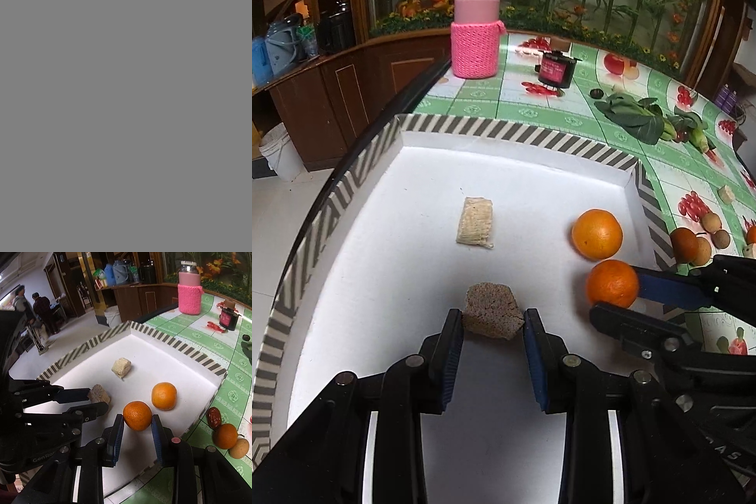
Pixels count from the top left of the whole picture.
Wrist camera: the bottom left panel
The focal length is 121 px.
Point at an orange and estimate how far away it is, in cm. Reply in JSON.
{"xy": [137, 418], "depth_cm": 10.9}
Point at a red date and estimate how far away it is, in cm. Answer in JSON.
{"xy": [214, 417], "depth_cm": 12.3}
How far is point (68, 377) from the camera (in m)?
0.21
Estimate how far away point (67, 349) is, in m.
1.77
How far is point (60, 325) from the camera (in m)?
2.75
